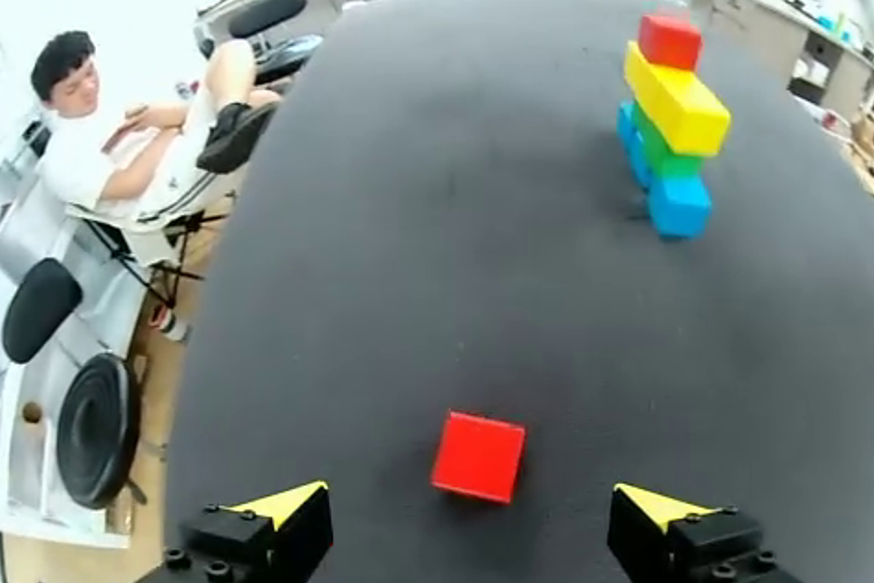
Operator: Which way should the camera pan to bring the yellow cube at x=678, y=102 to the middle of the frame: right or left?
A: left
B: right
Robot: B
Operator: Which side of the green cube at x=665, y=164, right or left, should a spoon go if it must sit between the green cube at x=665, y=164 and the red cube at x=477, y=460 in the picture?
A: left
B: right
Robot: A
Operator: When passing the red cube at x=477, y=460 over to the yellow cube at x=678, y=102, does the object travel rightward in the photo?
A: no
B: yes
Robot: B
